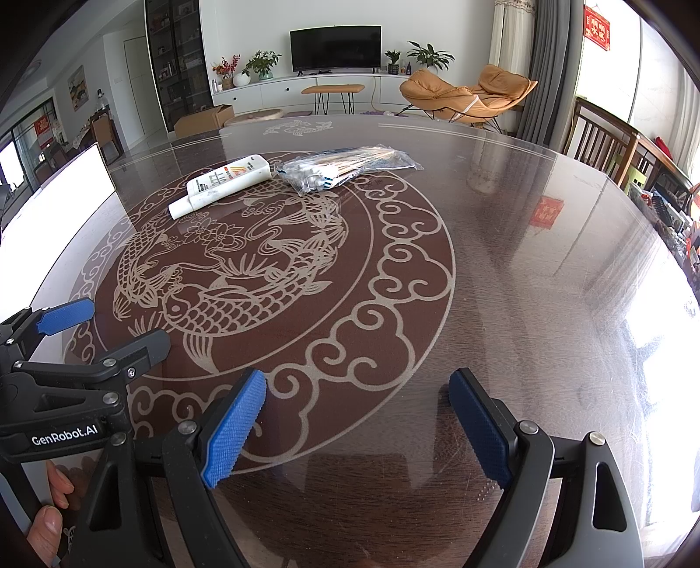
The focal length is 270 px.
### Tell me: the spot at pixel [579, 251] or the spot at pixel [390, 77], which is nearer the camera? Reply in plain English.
That would be the spot at pixel [579, 251].

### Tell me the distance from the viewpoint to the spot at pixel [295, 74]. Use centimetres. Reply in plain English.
Close to 202.7 centimeters.

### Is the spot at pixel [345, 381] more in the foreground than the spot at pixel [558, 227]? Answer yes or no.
Yes

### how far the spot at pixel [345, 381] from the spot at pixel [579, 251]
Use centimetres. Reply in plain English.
About 23.0 centimeters apart.

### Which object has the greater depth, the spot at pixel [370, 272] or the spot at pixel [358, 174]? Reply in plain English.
The spot at pixel [358, 174] is the farther one.

